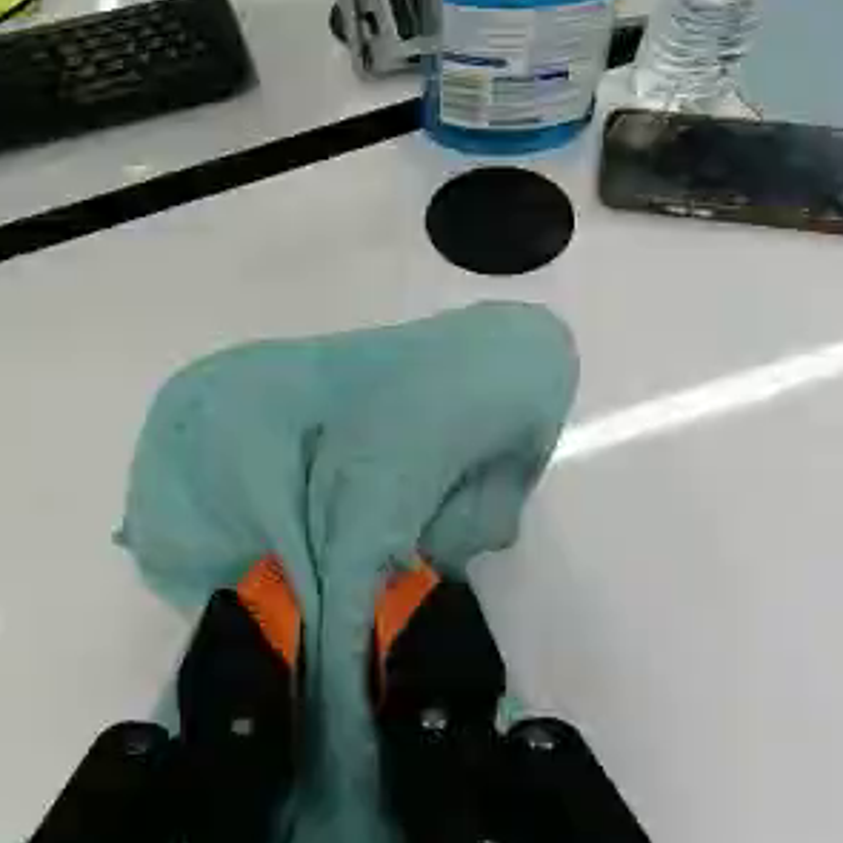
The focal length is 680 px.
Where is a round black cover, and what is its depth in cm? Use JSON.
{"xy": [501, 221], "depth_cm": 42.3}
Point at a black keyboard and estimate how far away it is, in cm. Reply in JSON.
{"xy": [21, 87], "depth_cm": 47.9}
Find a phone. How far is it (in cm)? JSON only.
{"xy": [741, 172], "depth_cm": 40.9}
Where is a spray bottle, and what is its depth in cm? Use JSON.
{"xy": [518, 21], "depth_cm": 36.7}
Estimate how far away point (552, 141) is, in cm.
43.7
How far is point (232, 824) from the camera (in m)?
0.107
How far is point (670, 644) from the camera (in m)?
0.304
